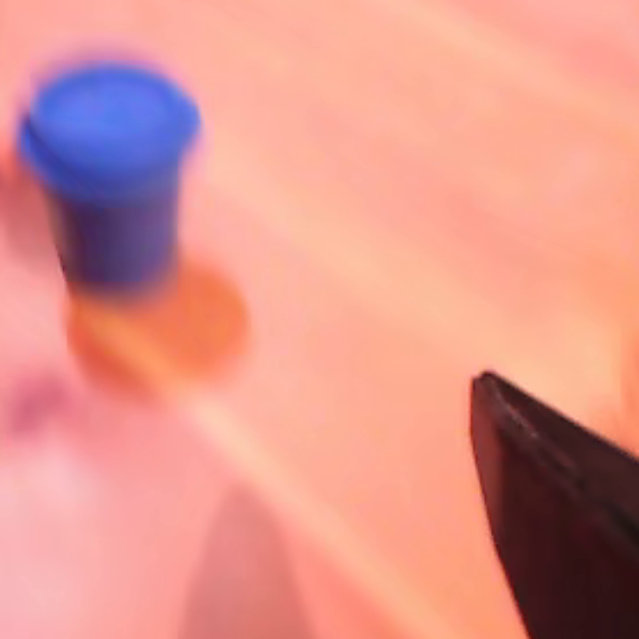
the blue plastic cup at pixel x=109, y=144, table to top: 4 centimeters
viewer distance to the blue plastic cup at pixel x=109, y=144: 19 centimeters
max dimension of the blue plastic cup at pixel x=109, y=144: 5 centimeters
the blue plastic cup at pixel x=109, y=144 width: 3 centimeters
